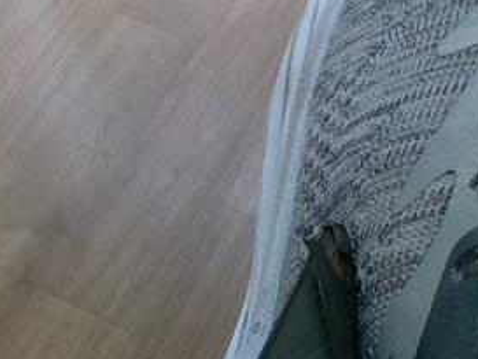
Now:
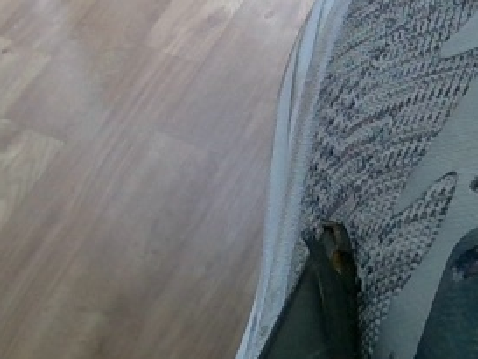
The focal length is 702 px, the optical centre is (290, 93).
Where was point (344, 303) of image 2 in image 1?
on the gripper
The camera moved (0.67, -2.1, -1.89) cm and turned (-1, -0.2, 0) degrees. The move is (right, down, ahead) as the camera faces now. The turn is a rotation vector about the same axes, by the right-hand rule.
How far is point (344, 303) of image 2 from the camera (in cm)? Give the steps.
Match in image 1: it moves with the camera, so can't triangulate
Estimated depth ~ 7.9 cm
